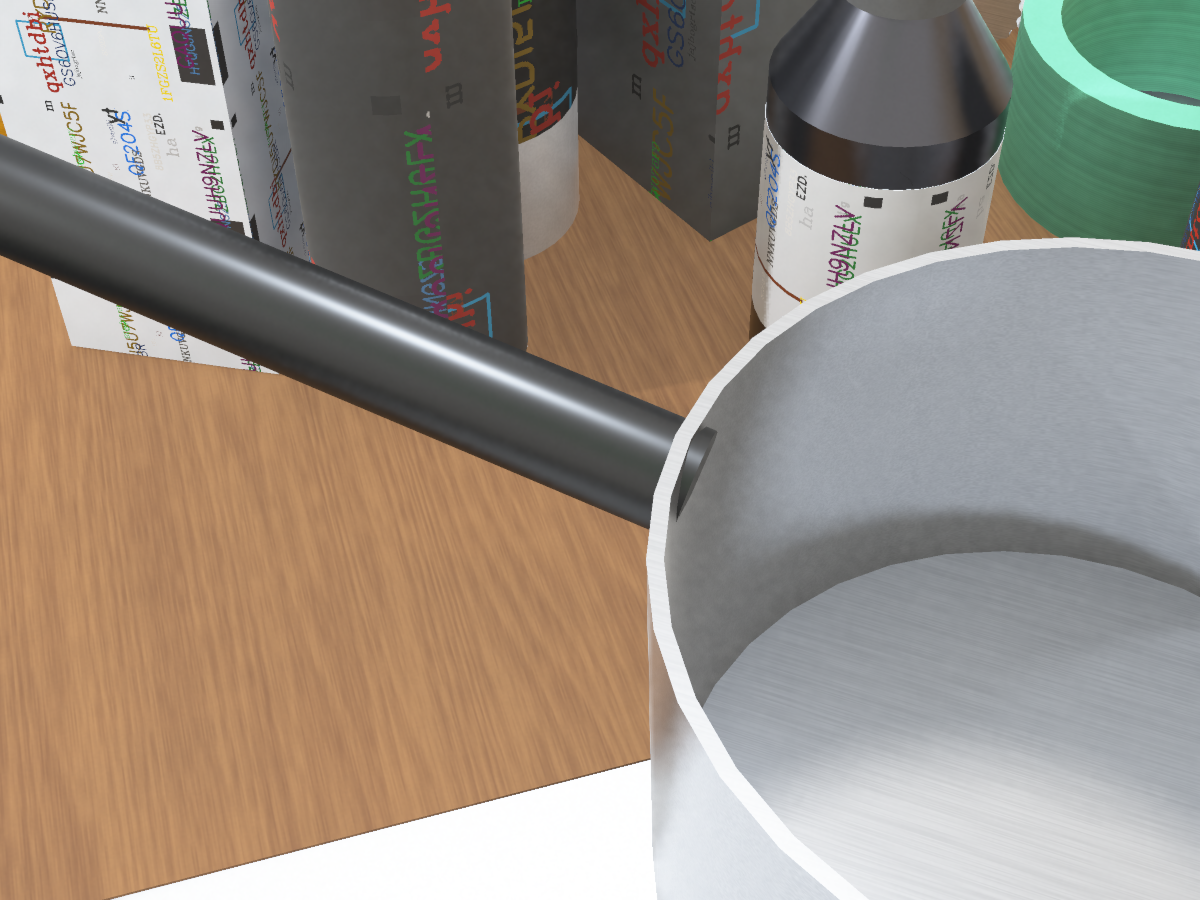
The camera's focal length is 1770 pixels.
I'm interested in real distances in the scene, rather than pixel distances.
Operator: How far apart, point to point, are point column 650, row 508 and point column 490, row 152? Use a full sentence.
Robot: Taking depth into account, point column 650, row 508 and point column 490, row 152 are 11.9 cm apart.
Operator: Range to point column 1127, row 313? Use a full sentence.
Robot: The camera depth at point column 1127, row 313 is 36.3 cm.
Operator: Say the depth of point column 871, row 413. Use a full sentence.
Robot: From where the picture was taken, point column 871, row 413 is about 37.3 cm away.
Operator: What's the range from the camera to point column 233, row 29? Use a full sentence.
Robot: The camera sees point column 233, row 29 at a depth of 40.0 cm.
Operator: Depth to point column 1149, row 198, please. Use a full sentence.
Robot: From the lens, point column 1149, row 198 is about 47.5 cm away.
